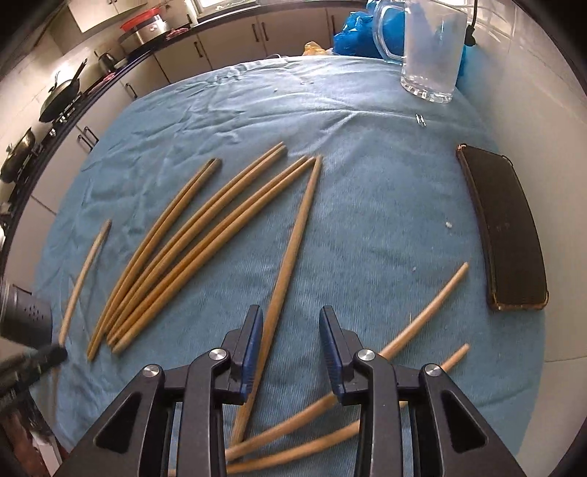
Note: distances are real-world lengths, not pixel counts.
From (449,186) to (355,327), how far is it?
0.144m

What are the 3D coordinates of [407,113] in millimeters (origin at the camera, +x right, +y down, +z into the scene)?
(134, -158, 193)

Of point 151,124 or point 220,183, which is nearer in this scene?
point 220,183

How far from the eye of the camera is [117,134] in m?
0.302

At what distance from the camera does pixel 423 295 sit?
0.127 metres

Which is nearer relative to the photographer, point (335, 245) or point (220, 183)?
point (335, 245)

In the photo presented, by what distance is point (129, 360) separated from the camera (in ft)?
0.451

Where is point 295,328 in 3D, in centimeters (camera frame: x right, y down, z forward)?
(0.3, 4.6, 13.3)

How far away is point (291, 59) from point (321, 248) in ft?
1.164

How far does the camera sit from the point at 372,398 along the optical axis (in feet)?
0.185

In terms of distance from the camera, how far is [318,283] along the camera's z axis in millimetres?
142

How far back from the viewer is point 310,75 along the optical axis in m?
0.249

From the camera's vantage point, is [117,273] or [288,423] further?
[117,273]

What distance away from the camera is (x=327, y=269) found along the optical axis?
14.4cm

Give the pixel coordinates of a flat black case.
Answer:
(503, 235)

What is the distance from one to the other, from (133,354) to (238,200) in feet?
0.517

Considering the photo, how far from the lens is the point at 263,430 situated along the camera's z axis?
109 mm

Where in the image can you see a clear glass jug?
[433,51]

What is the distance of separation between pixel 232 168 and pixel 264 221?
0.227ft
